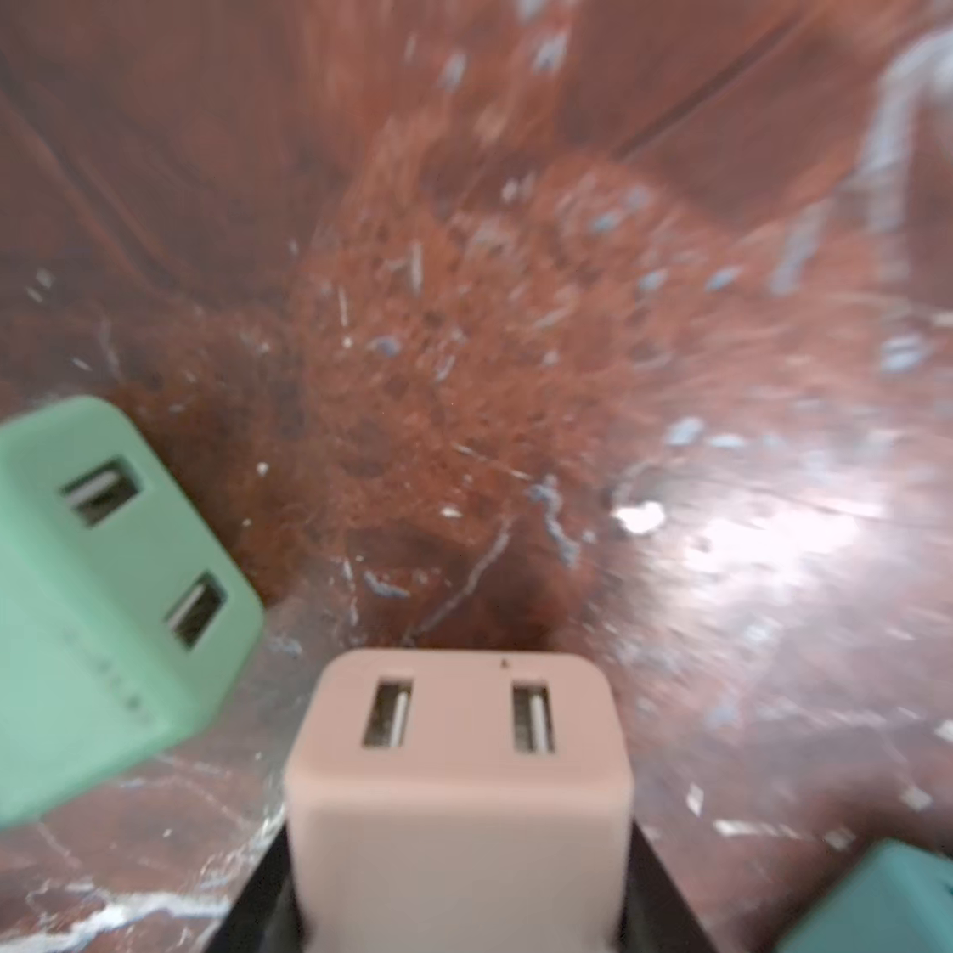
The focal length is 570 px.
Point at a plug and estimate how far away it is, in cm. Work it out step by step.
Position in the image: (458, 769)
Edges: (287, 824), (630, 834)
Apparent size = sqrt((630 - 287)^2 + (834 - 824)^2) = 343 px
Actual size: about 3.8 cm
Distance from the camera = focal length * actual size / apparent size = 570 * 3.8 / 343 = 6.3 cm
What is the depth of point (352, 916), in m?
0.067
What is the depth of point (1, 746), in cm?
6.9
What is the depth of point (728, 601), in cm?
8.7
